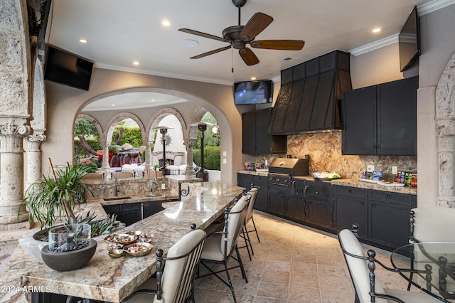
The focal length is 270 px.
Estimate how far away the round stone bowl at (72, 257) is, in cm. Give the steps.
Opposite edges: (41, 257), (96, 250)
Physical span ≈ 28.3 cm
Apparent span = √((96 - 41)² + (257 - 250)²) = 55 px
Distance from the camera = focal length × physical span / apparent span = 270 × 28.3 / 55 = 138.9 cm
